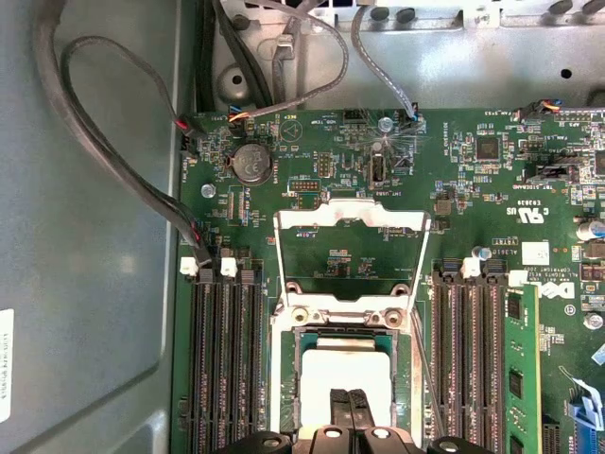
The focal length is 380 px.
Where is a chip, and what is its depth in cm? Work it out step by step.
Location: (515, 378)
Edges: (515, 371), (515, 395)
Apparent span = 395 - 371 = 24 px
Physical span ≈ 1.1 cm
Depth = focal length · physical span / apparent span = 380 · 1.1 / 24 = 17.4 cm
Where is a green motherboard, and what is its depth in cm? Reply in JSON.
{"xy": [507, 188], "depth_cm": 18.3}
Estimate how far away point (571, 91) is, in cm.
19.9
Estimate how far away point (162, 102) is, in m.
0.176
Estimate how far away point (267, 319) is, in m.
0.186
